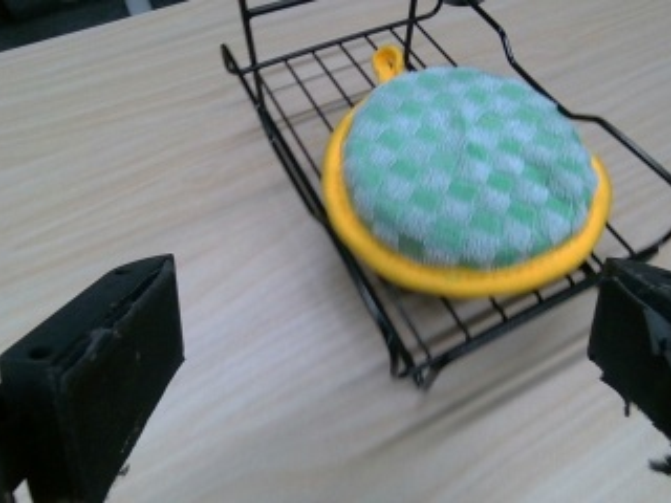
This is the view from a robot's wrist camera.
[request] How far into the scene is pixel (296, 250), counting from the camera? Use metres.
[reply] 0.240 m from the camera.
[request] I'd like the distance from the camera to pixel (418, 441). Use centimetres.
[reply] Close to 19.0 cm.
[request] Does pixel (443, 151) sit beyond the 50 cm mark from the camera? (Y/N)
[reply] N
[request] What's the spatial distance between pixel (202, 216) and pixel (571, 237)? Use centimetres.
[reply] About 18.3 cm apart.
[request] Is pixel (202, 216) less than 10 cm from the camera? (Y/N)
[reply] N
